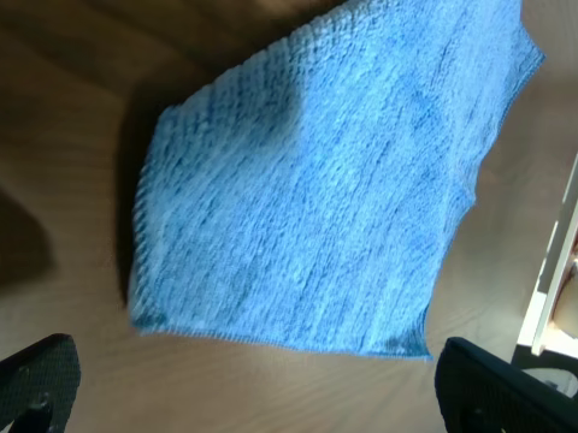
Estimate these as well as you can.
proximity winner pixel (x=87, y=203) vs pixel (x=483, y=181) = pixel (x=87, y=203)
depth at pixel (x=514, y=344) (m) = 0.848
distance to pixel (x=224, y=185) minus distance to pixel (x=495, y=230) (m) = -0.335
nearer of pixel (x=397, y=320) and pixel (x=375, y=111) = pixel (x=375, y=111)
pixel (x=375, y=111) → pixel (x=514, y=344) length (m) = 0.834
